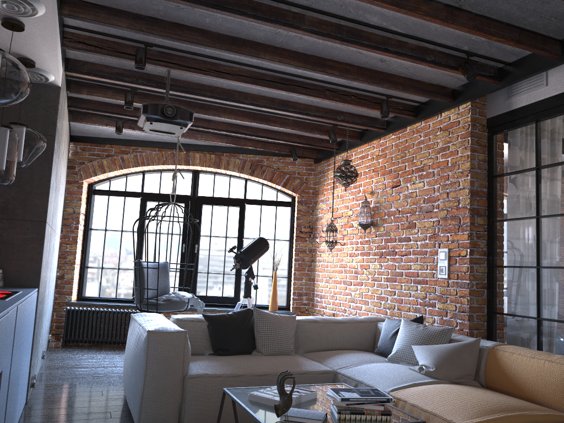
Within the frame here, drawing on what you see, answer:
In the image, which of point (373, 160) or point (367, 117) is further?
point (373, 160)

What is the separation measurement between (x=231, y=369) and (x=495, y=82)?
2943 millimetres

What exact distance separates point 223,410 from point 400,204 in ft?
8.92

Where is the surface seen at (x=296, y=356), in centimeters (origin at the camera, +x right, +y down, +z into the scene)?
(11, 115, 397)

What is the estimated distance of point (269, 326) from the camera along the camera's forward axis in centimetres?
391

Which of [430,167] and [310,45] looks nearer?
[310,45]

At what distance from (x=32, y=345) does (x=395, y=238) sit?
3.37 m

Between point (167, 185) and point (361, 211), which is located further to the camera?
point (167, 185)

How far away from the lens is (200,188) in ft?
146

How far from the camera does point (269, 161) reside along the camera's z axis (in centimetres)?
681

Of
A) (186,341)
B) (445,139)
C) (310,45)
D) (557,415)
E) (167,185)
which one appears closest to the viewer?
(557,415)

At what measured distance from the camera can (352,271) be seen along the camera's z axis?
5681mm

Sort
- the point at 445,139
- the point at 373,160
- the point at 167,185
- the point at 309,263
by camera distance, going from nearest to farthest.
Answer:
the point at 445,139 < the point at 373,160 < the point at 309,263 < the point at 167,185

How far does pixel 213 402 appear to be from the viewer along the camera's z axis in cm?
319

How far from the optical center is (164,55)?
3841 millimetres

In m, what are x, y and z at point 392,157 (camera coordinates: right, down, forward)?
(1.17, -0.60, 5.14)

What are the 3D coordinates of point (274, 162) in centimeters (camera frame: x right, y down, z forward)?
(-10, -73, 681)

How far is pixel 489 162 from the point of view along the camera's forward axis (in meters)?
4.14

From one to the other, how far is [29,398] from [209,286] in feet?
133

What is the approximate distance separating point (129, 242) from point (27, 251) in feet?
134

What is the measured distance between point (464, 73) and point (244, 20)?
164 centimetres

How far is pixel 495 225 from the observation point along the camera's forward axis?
4033mm

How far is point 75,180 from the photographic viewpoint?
21.5 feet
